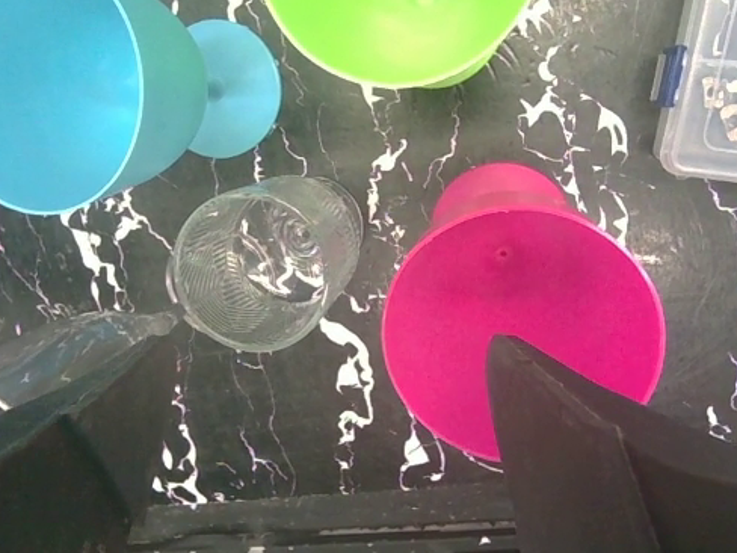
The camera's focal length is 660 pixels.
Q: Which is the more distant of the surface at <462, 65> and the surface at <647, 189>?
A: My answer is the surface at <647, 189>.
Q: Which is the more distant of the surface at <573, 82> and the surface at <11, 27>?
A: My answer is the surface at <573, 82>.
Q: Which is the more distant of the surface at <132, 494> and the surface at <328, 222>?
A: My answer is the surface at <328, 222>.
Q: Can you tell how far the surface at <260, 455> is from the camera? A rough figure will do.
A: Around 42 centimetres.
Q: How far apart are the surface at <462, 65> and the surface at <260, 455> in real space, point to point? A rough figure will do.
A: That's roughly 31 centimetres.
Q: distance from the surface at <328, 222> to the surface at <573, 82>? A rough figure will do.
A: I'd say 15 centimetres.
